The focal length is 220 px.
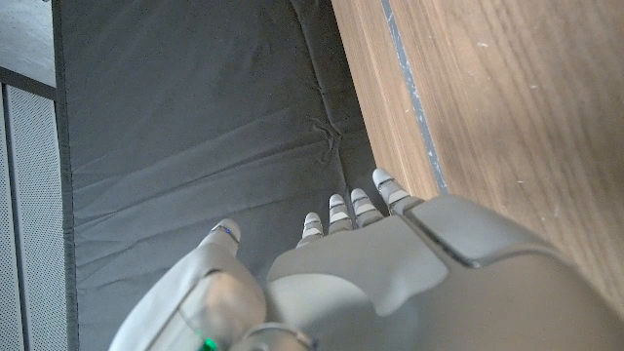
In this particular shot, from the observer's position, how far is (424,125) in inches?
9.45

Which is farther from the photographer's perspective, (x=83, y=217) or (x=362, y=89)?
(x=83, y=217)

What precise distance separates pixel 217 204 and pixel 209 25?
1.531 ft

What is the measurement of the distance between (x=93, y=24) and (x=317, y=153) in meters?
0.829

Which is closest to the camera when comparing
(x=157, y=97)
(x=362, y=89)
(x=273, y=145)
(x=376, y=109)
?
(x=376, y=109)

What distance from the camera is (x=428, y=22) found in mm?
189

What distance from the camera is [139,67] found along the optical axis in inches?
25.07

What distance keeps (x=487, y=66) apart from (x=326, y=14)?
54.2cm

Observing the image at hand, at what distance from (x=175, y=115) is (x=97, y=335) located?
0.546 meters

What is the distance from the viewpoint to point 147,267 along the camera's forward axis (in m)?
0.546

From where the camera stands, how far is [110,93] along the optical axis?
641mm

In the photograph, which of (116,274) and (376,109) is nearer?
(376,109)

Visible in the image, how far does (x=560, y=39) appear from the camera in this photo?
10.0 centimetres

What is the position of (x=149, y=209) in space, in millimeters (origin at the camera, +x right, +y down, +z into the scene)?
(-410, 67, 565)

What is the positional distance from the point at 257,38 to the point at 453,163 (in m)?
0.573

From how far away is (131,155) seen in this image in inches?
23.43

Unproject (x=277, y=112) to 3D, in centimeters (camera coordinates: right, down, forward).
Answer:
(-7.6, -16.0, 55.2)

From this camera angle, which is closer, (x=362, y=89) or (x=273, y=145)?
(x=362, y=89)

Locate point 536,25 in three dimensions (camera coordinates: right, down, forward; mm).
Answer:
(113, -71, 107)

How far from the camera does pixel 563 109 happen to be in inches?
4.16

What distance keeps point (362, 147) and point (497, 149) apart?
0.384 meters

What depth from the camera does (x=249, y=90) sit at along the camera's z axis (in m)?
0.568

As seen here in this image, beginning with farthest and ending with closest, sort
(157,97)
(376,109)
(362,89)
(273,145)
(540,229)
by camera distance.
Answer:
1. (157,97)
2. (273,145)
3. (362,89)
4. (376,109)
5. (540,229)
